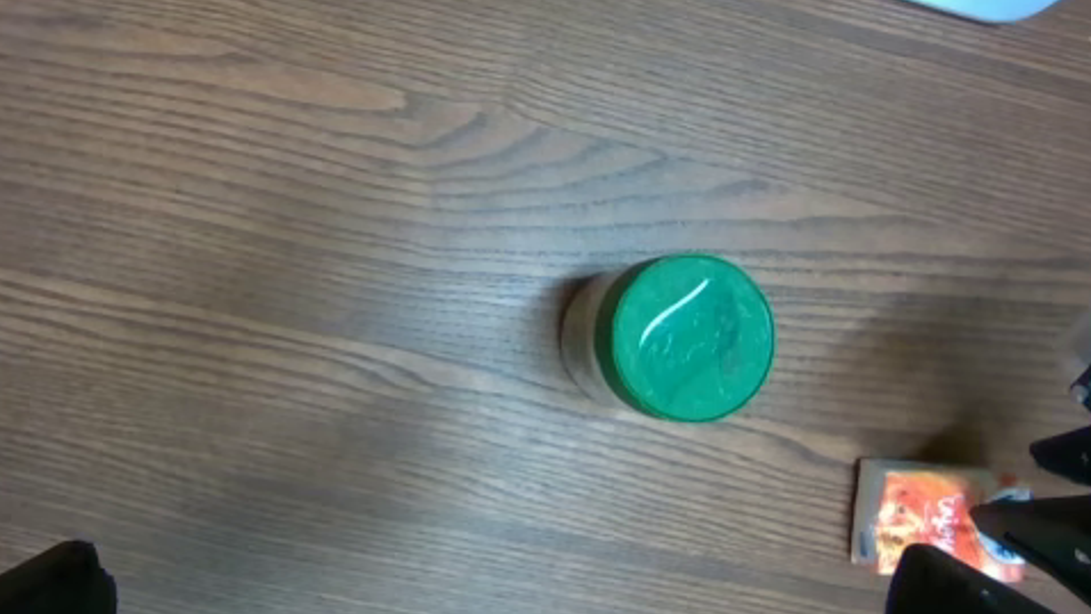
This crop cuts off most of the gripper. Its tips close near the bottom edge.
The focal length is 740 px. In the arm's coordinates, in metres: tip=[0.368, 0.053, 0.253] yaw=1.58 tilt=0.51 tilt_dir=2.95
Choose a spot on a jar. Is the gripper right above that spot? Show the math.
Jar: pixel (667, 334)
Going straight down, the gripper lands at: (405, 418)
Gap right in the picture ≈ 0.095 m
Gap up in the picture ≈ 0.038 m
Picture right, in the arm's axes = (cos(yaw), sin(yaw)) = (cos(1.58), sin(1.58)) = (-0.009, 1.000)
Picture up, in the arm's axes = (-sin(yaw), cos(yaw)) = (-1.000, -0.009)
Move = gap right × picture right + gap up × picture up = 0.095 × (-0.009, 1.000) + 0.038 × (-1.000, -0.009) = (-0.039, 0.095) m
New position = tip + move = (0.368, 0.053) + (-0.039, 0.095) = (0.329, 0.148) m
Length of the move = √((-0.039)² + 0.095²) = 0.103 m
Lined up (within 0.02 m)? 0.103 ≥ 0.02, so no
